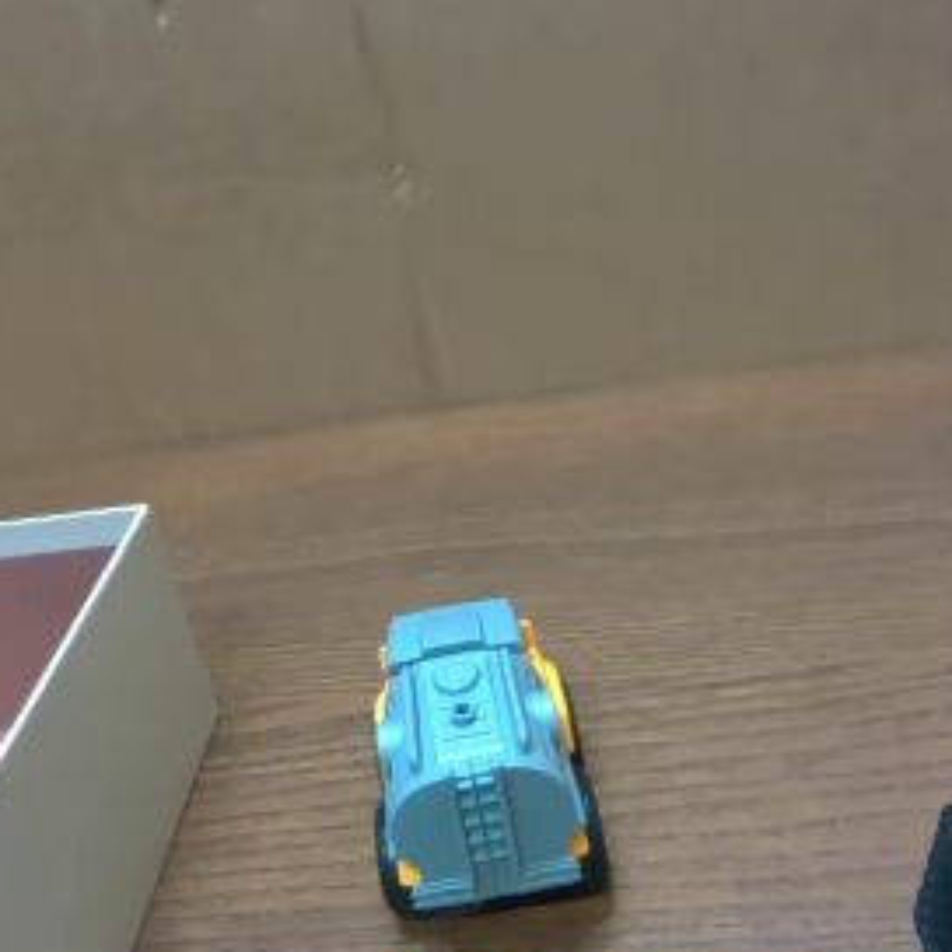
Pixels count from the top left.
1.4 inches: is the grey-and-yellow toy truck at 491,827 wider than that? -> yes
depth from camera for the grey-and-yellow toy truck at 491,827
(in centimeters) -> I'd say 28.8 centimeters.
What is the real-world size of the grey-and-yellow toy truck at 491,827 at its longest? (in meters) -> Around 0.083 meters, longest side.
